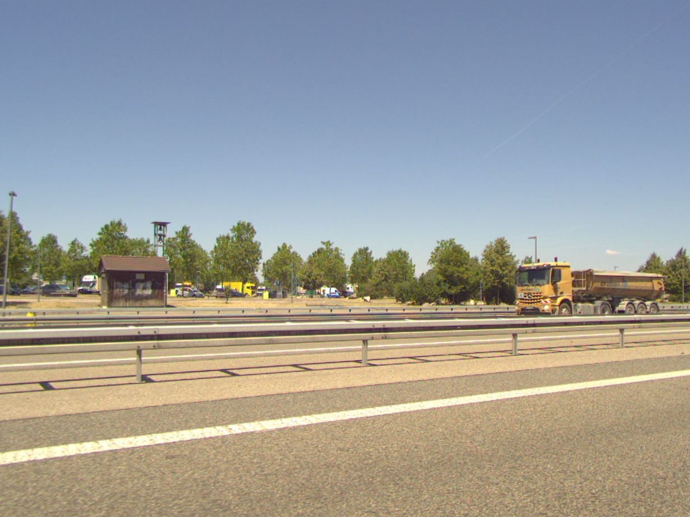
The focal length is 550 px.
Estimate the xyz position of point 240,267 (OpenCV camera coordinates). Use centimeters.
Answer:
(-1403, 123, 7338)

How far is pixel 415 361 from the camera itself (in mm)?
10289

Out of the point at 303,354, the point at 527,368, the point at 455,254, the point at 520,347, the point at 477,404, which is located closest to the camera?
the point at 477,404

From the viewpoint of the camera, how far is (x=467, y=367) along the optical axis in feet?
31.2

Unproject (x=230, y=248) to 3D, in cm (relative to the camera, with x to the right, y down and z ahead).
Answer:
(-1508, -134, 7202)

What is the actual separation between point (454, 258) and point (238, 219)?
29.4 metres

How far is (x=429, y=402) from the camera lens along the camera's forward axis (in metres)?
6.82

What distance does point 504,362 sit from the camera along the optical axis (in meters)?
10.4

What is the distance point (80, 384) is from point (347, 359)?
15.9 ft

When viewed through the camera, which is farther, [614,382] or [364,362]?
[364,362]

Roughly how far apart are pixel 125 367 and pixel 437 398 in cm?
527

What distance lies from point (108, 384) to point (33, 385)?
0.99m

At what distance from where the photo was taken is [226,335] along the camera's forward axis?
818 centimetres

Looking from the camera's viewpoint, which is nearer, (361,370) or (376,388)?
(376,388)

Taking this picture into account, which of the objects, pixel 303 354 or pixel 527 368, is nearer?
pixel 527 368

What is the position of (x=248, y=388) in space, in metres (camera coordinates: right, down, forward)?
(-1.32, 1.70, 7.42)

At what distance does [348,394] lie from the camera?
7112 millimetres

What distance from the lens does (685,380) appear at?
9068mm

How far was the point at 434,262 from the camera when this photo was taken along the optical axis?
74.0m

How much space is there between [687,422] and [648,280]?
3475cm

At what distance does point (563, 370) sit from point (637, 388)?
138 centimetres

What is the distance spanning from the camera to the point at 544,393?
758 centimetres

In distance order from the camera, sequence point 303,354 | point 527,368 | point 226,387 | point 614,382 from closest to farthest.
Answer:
1. point 226,387
2. point 614,382
3. point 527,368
4. point 303,354
